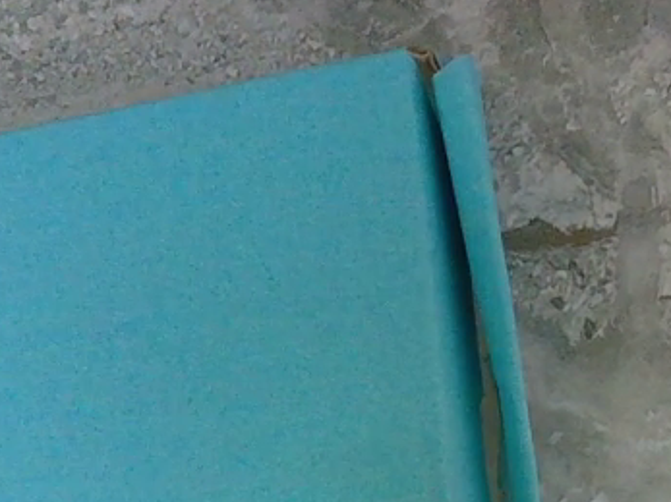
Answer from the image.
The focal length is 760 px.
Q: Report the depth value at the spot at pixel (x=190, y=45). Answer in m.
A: 0.142
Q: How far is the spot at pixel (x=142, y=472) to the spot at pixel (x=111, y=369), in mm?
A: 18
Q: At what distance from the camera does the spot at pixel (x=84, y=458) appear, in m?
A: 0.130
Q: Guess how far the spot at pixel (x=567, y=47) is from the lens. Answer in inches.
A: 4.7
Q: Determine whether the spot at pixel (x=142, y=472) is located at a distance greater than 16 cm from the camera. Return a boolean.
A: false
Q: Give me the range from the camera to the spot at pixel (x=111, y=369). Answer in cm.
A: 13.0
